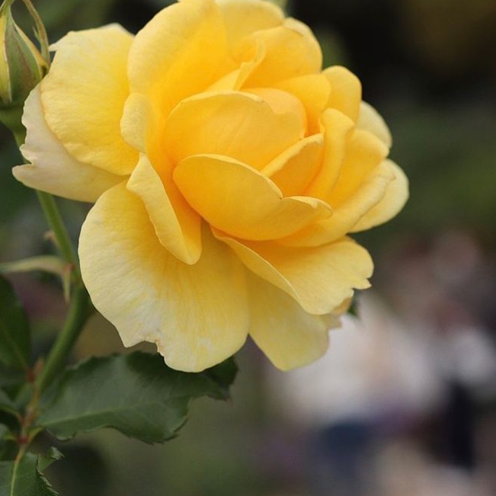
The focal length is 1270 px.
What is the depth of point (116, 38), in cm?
31.9
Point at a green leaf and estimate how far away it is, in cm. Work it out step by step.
Position in the image: (129, 396)
Endpoints: (43, 407), (231, 381)
Size in the image = sqrt((231 - 43)**2 + (407 - 381)**2) = 190 px
Physical size ~ 4.8 cm
Depth = focal length * physical size / size in the image = 1270 * 4.8 / 190 = 32.1 cm
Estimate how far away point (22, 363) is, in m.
0.350
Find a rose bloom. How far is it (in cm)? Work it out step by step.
Position in the image: (215, 178)
Endpoints: (99, 29), (328, 331)
Size in the image = sqrt((328 - 99)**2 + (331 - 29)**2) = 379 px
Physical size ~ 9.2 cm
Depth = focal length * physical size / size in the image = 1270 * 9.2 / 379 = 30.8 cm
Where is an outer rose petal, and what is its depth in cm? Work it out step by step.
Position in the image: (162, 286)
Endpoints: (86, 220), (237, 350)
Size in the image = sqrt((237 - 86)**2 + (350 - 220)**2) = 199 px
Physical size ~ 4.7 cm
Depth = focal length * physical size / size in the image = 1270 * 4.7 / 199 = 30.0 cm
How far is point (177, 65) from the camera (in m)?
0.316
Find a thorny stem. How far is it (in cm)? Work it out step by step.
Position in the image: (73, 312)
Endpoints: (20, 449), (23, 134)
Size in the image = sqrt((23 - 20)**2 + (449 - 134)**2) = 315 px
Physical size ~ 8.3 cm
Depth = focal length * physical size / size in the image = 1270 * 8.3 / 315 = 33.5 cm
